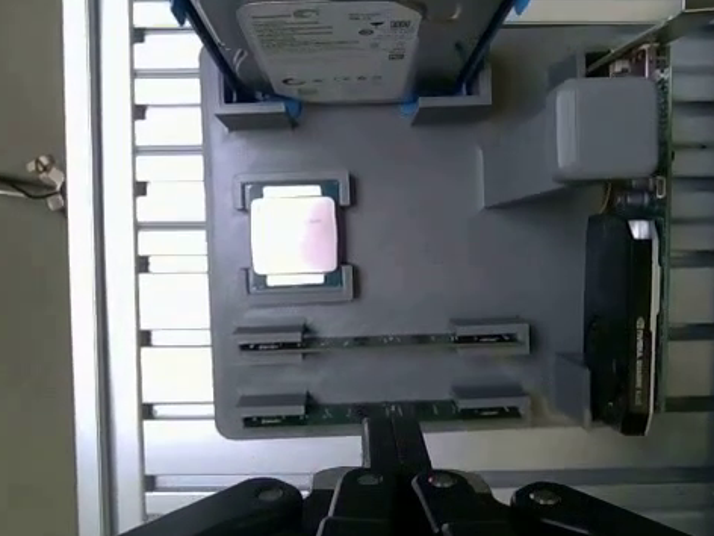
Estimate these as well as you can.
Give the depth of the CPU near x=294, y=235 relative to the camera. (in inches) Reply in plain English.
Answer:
The distance from the camera to the CPU near x=294, y=235 comes out to 11.6 inches.
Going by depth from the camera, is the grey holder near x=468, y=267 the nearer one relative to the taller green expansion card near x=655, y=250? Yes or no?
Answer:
No.
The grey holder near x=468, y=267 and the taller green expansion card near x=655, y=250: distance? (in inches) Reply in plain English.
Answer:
distance from the grey holder near x=468, y=267 to the taller green expansion card near x=655, y=250 is roughly 3.8 inches
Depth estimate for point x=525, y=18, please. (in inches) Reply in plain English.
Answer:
The camera sees point x=525, y=18 at a depth of 12.4 inches.
